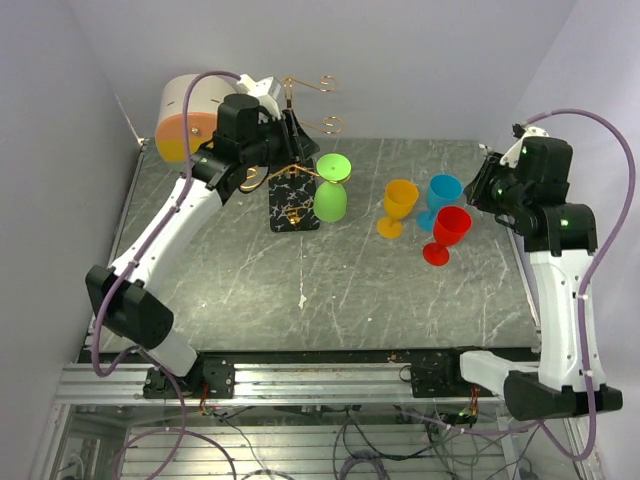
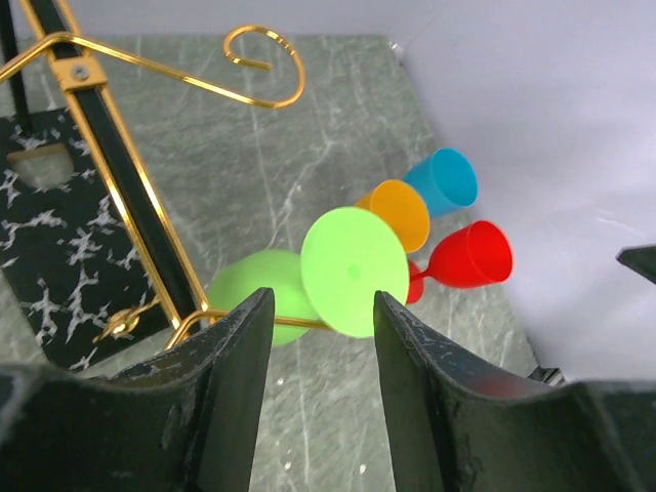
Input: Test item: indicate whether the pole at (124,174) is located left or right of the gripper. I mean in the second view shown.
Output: left
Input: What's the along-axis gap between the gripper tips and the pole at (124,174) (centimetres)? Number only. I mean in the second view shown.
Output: 6.6
